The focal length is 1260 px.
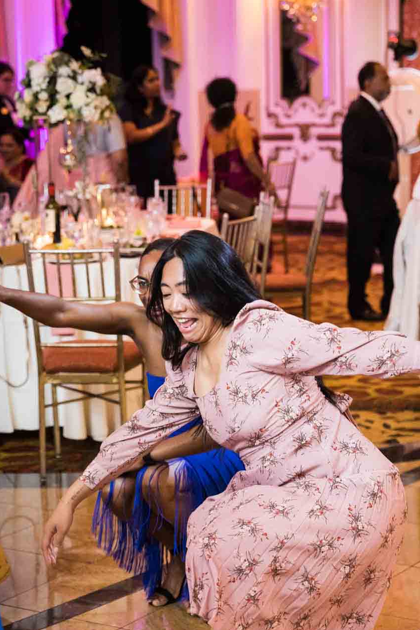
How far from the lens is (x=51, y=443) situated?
17.9ft

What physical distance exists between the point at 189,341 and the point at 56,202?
3.35 metres

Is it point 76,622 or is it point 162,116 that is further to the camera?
point 162,116

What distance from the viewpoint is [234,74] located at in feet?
39.7

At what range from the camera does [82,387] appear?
5349mm

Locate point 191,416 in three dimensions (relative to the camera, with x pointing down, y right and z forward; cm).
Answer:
(23, -4, 287)

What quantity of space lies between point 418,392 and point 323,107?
6495mm

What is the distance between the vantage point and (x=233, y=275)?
279cm

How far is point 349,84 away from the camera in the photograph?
11.8 m

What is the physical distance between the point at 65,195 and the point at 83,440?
4.08ft

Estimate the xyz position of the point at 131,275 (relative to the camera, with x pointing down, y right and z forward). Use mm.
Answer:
(-164, -330, 5319)

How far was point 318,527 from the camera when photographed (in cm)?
261

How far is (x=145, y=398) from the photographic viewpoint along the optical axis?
518 cm

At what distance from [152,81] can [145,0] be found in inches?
149

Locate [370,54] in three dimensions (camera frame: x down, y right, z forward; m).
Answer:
(-2.37, 1.46, 11.49)

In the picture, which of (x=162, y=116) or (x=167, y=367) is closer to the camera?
(x=167, y=367)

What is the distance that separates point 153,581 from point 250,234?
3107 mm

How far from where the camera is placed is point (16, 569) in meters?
3.87

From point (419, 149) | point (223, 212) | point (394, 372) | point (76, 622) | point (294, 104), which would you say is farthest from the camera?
point (294, 104)

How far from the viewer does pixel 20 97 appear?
615cm

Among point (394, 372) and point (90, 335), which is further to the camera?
point (90, 335)

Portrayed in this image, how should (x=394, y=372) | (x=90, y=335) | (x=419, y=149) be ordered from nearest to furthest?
(x=394, y=372), (x=90, y=335), (x=419, y=149)

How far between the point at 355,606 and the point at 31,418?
294 cm
